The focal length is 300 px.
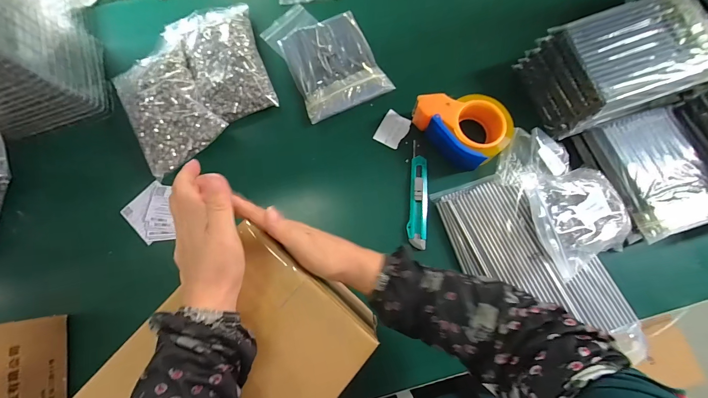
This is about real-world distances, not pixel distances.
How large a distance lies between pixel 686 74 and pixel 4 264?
1.082 m

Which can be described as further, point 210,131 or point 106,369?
point 210,131

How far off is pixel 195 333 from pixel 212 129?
380 mm

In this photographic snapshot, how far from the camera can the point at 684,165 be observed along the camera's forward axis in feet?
1.433

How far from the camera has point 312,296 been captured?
0.276 m

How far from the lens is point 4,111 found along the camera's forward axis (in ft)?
1.568

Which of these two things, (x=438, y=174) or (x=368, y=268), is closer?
(x=368, y=268)

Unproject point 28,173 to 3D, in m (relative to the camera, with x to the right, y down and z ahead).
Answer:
(-0.587, -0.046, 0.543)

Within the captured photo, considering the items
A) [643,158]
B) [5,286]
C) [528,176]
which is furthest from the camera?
[5,286]

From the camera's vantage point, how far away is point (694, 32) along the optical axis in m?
0.397

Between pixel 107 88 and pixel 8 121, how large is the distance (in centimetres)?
15.0

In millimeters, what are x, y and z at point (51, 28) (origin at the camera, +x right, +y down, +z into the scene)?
(-494, -278, 492)

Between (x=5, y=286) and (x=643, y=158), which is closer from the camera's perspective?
(x=643, y=158)

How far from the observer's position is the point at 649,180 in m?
0.430

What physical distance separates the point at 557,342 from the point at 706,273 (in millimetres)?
483

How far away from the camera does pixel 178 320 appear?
21.1 centimetres

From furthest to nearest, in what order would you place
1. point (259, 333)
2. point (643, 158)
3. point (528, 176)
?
point (643, 158) → point (528, 176) → point (259, 333)

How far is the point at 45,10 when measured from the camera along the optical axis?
0.490 metres

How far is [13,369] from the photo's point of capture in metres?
0.381

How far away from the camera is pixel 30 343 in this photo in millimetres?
406

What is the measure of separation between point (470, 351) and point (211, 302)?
21.9cm

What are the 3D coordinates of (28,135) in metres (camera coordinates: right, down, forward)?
(-0.576, -0.113, 0.534)

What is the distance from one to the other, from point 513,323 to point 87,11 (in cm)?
89.4
